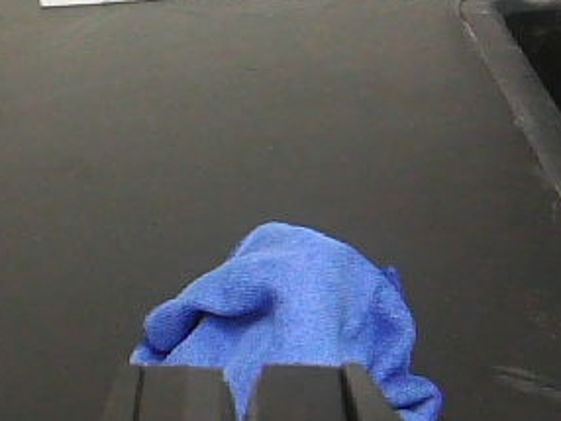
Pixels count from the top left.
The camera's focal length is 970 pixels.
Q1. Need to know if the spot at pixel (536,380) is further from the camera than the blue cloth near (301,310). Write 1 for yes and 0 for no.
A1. 1

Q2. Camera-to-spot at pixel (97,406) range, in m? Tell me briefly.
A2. The spot at pixel (97,406) is at a depth of 0.350m.

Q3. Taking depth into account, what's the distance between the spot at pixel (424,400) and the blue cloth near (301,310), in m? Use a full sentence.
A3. The direct distance between the spot at pixel (424,400) and the blue cloth near (301,310) works out to 0.062m.

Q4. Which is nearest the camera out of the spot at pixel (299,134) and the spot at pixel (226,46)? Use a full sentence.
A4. Of the spot at pixel (299,134) and the spot at pixel (226,46), nearest the camera position is the spot at pixel (299,134).

